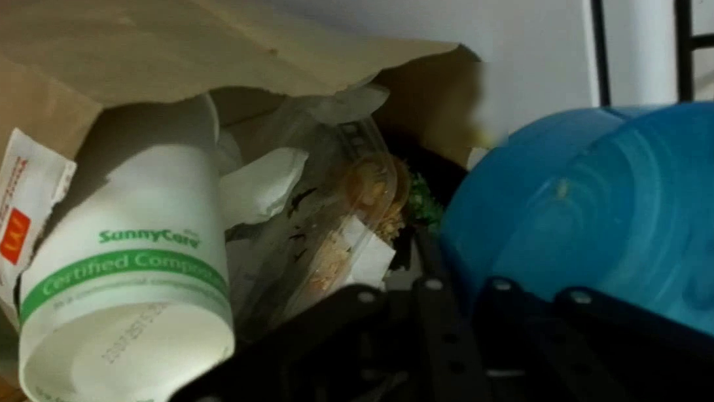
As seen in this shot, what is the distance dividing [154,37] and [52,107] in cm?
6.6

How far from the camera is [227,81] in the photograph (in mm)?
183

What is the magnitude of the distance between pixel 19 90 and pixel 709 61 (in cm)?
35.8

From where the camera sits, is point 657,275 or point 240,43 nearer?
point 657,275

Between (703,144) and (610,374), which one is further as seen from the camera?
(703,144)

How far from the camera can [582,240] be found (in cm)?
18.5

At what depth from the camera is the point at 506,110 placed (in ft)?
1.110

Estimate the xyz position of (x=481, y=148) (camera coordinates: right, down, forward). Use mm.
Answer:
(97, -40, 377)

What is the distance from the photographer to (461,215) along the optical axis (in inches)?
5.80

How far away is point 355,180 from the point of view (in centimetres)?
42.0

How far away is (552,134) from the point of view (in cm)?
13.6

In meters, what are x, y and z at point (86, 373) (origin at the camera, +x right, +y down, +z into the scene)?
(-0.088, 0.056, 0.152)

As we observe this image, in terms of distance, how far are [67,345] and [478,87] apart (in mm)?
299

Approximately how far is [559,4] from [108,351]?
27.2cm

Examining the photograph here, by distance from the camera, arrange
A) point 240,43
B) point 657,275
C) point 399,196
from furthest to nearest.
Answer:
point 399,196 → point 240,43 → point 657,275

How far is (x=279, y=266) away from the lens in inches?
14.74

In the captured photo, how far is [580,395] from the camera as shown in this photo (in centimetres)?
7.9

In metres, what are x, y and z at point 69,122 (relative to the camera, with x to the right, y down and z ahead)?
(-0.093, -0.025, 0.156)

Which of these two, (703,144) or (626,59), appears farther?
(626,59)

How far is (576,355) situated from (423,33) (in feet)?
1.105

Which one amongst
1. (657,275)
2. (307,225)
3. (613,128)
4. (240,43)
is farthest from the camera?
(307,225)

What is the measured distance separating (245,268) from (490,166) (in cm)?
26.4

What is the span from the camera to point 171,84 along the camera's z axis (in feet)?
0.554
